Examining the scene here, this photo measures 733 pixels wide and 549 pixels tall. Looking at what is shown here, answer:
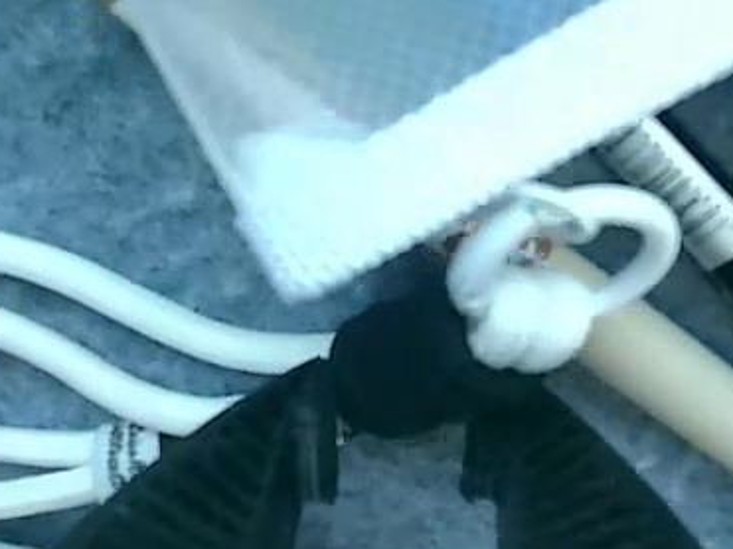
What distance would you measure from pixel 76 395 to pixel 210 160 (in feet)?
0.150

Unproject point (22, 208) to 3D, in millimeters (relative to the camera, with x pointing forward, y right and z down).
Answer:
(134, -51, -10)

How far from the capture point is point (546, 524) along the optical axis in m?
0.096

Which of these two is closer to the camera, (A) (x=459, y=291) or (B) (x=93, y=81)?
(A) (x=459, y=291)

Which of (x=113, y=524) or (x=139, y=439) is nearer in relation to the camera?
(x=113, y=524)

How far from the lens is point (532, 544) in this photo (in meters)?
0.093

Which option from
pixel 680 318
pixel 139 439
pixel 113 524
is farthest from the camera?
pixel 139 439

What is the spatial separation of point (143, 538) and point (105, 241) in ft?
0.173

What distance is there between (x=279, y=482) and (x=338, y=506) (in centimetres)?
3.2

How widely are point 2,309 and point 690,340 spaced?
101 mm

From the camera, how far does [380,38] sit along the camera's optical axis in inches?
4.41

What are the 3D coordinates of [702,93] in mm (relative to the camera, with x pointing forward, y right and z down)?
(106, 41, -22)

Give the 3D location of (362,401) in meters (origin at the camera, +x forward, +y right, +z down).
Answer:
(0.115, 0.000, 0.016)

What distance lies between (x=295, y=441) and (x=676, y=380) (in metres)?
0.049

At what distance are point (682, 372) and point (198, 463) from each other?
0.060m

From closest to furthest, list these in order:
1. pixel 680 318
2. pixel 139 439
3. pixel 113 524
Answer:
pixel 113 524 < pixel 680 318 < pixel 139 439

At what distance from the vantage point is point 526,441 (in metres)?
0.108

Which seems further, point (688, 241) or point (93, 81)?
point (93, 81)

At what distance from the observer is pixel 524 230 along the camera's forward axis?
0.300 feet

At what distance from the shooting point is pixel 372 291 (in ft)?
0.414

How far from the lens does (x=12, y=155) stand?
0.433ft

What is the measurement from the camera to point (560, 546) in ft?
0.304

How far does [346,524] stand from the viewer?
0.138 m
